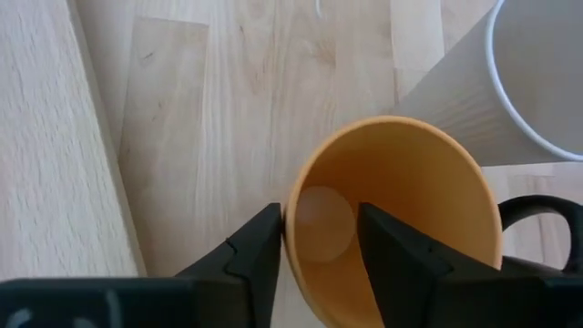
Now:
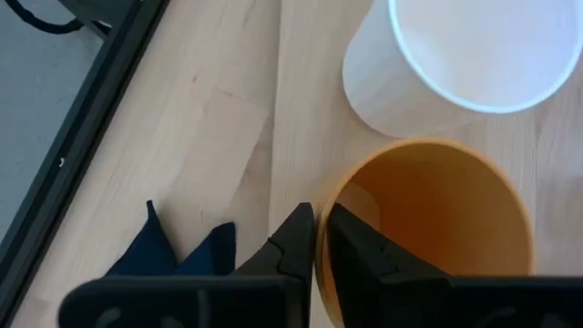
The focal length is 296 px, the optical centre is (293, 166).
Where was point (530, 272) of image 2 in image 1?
moved
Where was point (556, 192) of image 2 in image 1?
[252, 171]
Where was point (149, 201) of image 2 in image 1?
out of view
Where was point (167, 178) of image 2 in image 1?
out of view
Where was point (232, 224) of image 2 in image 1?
out of view
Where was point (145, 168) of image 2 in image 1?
out of view
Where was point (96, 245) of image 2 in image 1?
out of view
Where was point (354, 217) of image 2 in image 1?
on the gripper
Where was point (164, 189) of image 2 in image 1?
out of view
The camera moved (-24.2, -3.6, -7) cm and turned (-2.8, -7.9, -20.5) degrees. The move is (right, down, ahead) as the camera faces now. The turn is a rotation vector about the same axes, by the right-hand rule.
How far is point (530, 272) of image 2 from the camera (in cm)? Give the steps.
Same point in image 1: it moved, so can't triangulate
Depth ≈ 11.2 cm
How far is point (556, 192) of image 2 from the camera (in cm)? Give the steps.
Same point in image 1: (252, 171)
Lens distortion: small
Corrected for the turn = (252, 171) rotated by (2.8, 7.9, 20.5) degrees = (296, 149)
Shift in x = 296 - 556 = -260 px
Pixels from centre = 296 - 293 = 3 px
Depth = (focal length · move right - pixels from centre · move ahead) / shift = (296 · (-24.2) - 3 · (-7)) / (-260) = (-7163.2 - (-21)) / (-260) = -7142.2 / (-260) = 27.5 cm
